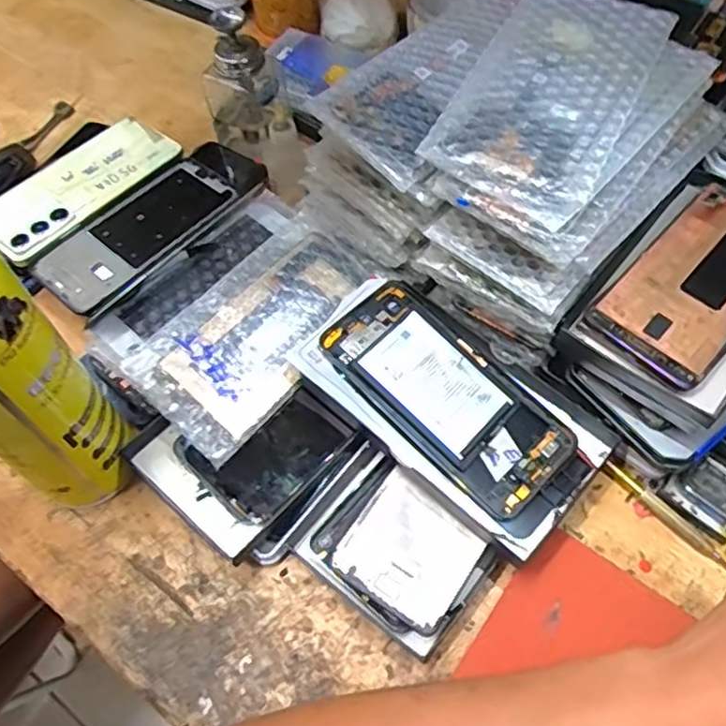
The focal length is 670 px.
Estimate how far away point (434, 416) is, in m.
0.421
